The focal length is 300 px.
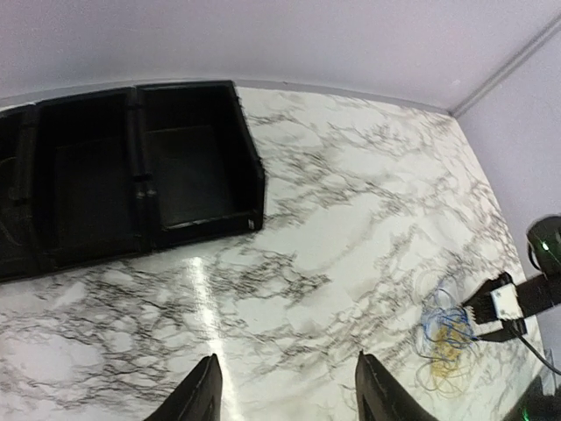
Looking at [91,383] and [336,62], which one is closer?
[91,383]

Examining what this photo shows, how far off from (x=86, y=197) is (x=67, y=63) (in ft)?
0.715

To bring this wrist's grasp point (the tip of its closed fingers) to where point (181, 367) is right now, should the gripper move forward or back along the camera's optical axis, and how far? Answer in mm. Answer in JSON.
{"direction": "forward", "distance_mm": 170}

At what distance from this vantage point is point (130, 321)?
0.860ft

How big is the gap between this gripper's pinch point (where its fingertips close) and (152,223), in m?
0.210

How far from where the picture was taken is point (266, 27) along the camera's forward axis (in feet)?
1.244

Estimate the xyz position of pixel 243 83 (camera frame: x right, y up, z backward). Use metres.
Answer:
(-0.071, 0.218, -0.452)

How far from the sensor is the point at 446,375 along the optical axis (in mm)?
369

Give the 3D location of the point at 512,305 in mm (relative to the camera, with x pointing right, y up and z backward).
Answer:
(317, -125, -318)

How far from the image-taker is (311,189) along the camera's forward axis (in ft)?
1.347

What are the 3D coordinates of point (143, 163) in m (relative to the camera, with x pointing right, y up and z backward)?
(-0.133, 0.049, -0.251)

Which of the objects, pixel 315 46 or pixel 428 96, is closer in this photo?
pixel 315 46

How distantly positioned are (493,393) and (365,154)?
1.670ft

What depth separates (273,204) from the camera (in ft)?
1.241

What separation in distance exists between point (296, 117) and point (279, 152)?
8.3 cm

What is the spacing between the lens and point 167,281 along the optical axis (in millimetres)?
294

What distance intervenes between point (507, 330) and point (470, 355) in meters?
0.111

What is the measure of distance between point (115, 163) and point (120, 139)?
37mm

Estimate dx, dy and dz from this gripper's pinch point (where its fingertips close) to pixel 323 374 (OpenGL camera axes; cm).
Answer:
(4.3, -13.2, -21.9)

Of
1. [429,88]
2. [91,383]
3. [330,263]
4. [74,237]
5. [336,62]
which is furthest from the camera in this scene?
[429,88]

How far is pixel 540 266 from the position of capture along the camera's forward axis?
0.952 feet

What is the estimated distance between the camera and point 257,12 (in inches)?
13.73

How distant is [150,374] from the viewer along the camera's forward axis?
9.78 inches

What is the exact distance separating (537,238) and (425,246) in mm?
191

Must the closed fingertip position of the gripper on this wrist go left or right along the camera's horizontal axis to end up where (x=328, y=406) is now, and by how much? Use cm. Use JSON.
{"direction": "right", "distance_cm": 4.9}

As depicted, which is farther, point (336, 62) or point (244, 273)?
point (336, 62)

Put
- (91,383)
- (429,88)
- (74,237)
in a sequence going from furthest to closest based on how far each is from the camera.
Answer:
(429,88) → (74,237) → (91,383)
